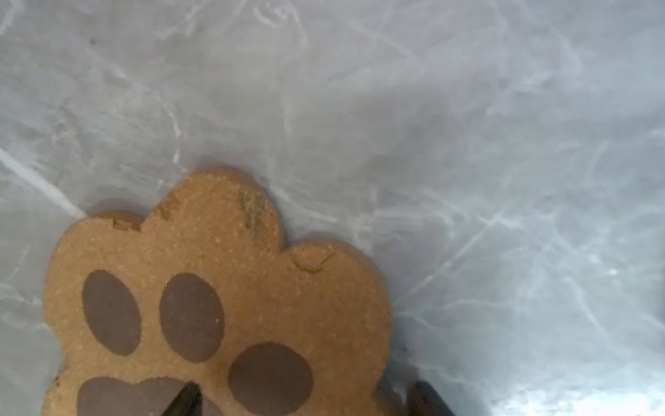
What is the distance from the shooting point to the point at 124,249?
0.10 m

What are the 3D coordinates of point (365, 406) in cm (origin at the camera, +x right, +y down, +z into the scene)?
(0.8, 4.7, 9.5)

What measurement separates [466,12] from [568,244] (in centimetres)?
5.3

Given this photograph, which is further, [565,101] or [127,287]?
[127,287]

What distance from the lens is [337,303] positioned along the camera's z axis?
9.2 cm

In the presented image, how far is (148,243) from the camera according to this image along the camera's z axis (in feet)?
0.32

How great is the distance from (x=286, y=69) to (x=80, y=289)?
8.6 centimetres

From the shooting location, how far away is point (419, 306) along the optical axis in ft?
0.31

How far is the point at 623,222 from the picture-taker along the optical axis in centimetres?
8.4

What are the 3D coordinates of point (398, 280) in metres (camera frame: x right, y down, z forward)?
(0.016, 0.017, 0.094)

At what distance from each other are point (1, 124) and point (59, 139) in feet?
0.07

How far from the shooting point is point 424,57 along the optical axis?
8.4 cm

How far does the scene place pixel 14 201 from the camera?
4.42 inches

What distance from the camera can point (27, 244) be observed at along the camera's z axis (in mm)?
114

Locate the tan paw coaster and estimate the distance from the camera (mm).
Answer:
(224, 328), 98 mm

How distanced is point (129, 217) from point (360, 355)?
0.07 metres
